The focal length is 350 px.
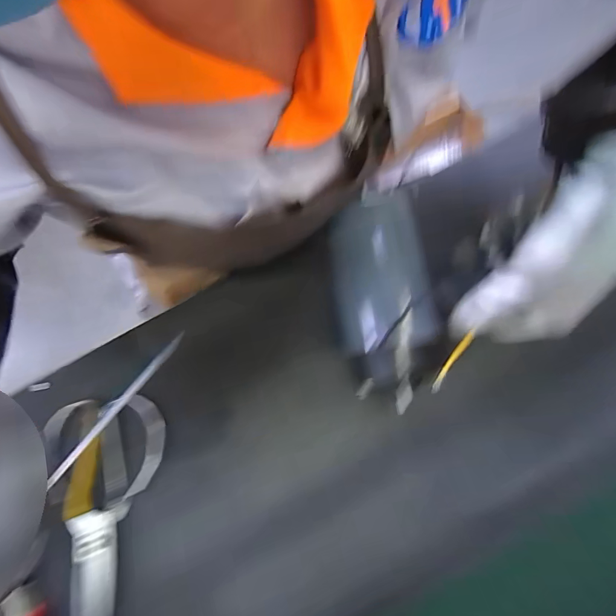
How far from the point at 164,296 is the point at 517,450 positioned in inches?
15.21

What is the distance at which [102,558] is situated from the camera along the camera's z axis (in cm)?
31.4

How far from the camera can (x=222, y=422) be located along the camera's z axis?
1.090ft

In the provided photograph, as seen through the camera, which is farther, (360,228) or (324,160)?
(360,228)

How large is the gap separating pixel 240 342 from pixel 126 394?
149 mm

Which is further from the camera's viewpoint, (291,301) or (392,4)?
(291,301)

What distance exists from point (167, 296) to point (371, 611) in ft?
1.374

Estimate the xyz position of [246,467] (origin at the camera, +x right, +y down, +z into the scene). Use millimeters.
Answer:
(-56, 145, 324)

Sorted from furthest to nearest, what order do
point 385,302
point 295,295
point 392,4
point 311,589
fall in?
point 311,589 > point 295,295 > point 385,302 > point 392,4

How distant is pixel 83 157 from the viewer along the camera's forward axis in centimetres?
15.6

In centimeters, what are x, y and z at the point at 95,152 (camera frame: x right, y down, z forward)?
(-9.6, -7.0, 15.6)

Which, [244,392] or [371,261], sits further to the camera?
[244,392]

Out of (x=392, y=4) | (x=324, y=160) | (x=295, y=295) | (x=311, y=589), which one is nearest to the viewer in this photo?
(x=392, y=4)

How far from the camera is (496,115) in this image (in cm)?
33.4

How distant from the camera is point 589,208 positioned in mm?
189

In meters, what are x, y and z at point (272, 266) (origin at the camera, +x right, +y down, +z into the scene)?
(-0.033, -0.039, 0.330)

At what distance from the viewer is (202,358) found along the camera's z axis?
13.42 inches

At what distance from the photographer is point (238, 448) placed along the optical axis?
1.076 feet

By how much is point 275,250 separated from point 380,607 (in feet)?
1.332

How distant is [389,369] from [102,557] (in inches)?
11.85

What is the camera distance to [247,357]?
339mm

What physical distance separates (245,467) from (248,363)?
0.304 feet

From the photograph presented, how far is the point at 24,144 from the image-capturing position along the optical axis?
5.72 inches
